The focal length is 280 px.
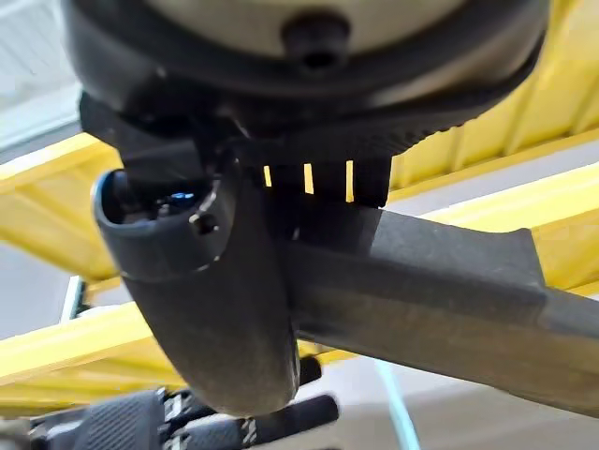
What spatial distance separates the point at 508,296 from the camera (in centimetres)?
8.5

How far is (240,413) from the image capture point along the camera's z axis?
0.304 ft

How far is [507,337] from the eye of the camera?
0.09 m

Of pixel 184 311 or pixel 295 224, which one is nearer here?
pixel 184 311

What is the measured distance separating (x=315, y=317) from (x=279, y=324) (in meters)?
0.01

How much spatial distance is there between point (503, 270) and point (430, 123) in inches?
2.33

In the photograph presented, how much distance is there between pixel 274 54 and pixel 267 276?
1.84 inches

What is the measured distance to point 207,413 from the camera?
171 millimetres

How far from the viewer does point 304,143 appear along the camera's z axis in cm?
6.2

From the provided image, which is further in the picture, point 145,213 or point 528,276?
point 528,276

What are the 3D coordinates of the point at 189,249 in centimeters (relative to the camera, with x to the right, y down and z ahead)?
(-2.2, 0.3, 5.6)

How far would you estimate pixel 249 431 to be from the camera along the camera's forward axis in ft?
0.52

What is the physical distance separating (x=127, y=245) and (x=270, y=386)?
6.1 centimetres

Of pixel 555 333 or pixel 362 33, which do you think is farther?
pixel 555 333

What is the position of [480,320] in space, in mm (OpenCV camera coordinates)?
(56, 27, 87)

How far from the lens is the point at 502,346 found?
0.09 metres

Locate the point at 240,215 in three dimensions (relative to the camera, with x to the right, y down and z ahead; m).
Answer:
(-0.013, -0.004, 0.062)

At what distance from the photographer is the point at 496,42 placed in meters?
0.05

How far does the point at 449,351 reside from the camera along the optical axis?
9.7 cm

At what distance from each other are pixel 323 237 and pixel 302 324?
2.9 centimetres

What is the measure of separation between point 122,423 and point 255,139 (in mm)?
190
